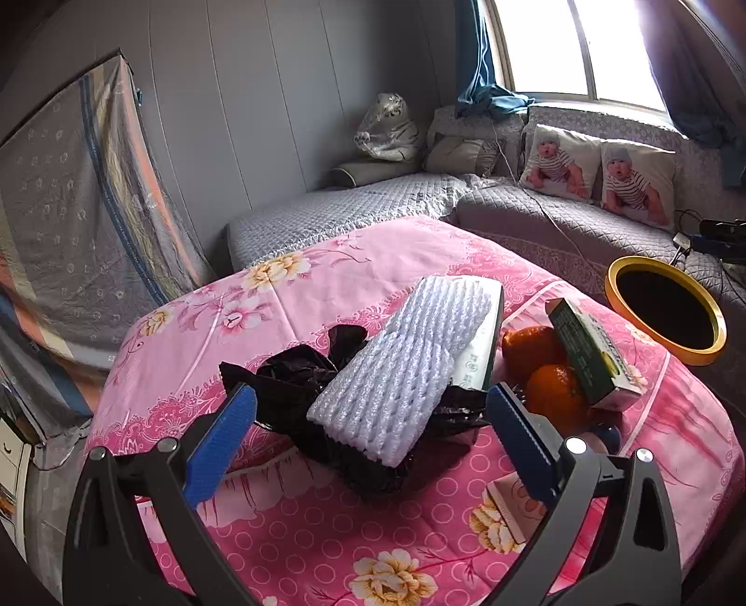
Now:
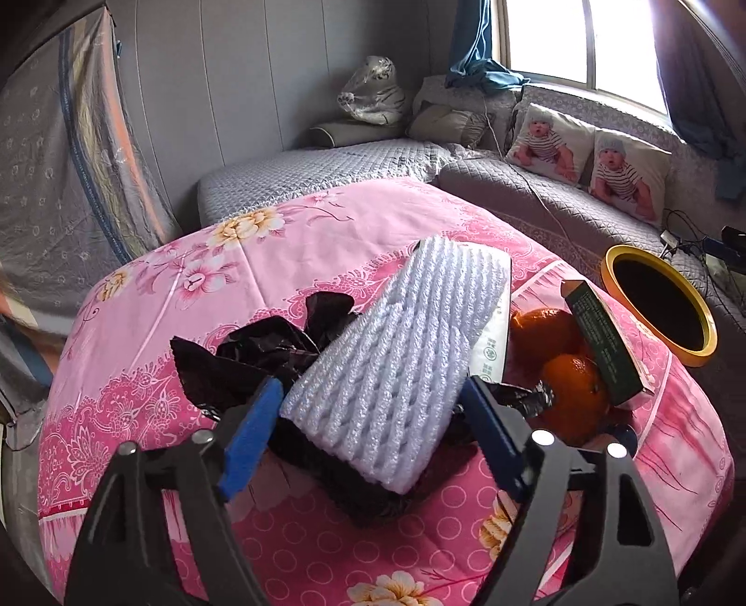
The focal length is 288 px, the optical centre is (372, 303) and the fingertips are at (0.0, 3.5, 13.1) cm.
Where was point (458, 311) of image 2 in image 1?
[440, 332]
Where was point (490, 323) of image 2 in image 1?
[473, 341]
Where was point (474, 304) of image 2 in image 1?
[454, 326]
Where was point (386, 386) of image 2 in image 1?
[379, 388]
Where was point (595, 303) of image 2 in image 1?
[571, 317]
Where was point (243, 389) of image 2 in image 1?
[280, 401]
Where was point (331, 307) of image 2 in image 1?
[348, 337]
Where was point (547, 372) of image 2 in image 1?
[533, 380]
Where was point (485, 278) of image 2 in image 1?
[466, 305]
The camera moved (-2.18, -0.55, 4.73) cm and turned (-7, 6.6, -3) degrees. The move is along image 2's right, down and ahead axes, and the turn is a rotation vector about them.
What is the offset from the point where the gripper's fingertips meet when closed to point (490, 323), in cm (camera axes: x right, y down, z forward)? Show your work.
Match in image 1: (473, 341)
Lens distortion: small
With the camera's turn undone = (473, 341) rotated by (7, -6.6, 3) degrees = (435, 309)
Disparity in x = 435 - 490 = -55 px
Pixels from centre = 435 - 372 = 63 px
Depth = (focal length × move right - pixels from centre × move ahead) / disparity = (288 × (-2.18) - 63 × 4.73) / (-55) = (-627.84 - 297.99) / (-55) = -925.83 / (-55) = 16.8 cm
Right of the camera ≈ 7.3 cm
Down from the camera ≈ 1.3 cm
Offset = (right, down, depth) - fingertips = (7.3, 1.3, 16.8) - (0.0, 3.5, 13.1) = (7.3, -2.2, 3.7) cm
Between the fingers? no
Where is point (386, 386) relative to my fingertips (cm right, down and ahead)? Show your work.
Match in image 1: (379, 388)
Lens distortion: small
With the camera's turn undone = (379, 388) rotated by (7, -6.6, 3) degrees = (343, 351)
Disparity in x = 343 - 386 = -43 px
Pixels from centre = 343 - 372 = -29 px
Depth = (focal length × move right - pixels from centre × move ahead) / disparity = (288 × (-2.18) - (-29) × 4.73) / (-43) = (-627.84 - (-137.17)) / (-43) = -490.67 / (-43) = 11.4 cm
Right of the camera = (x - centre x) × depth / focal length = (386 - 372) × 11.4 / 288 = 0.6 cm
Down from the camera = (y - centre y) × depth / focal length = (386 - 303) × 11.4 / 288 = 3.3 cm
Offset = (right, down, depth) - fingertips = (0.6, 3.3, 11.4) - (0.0, 3.5, 13.1) = (0.6, -0.2, -1.7) cm
Between the fingers? yes
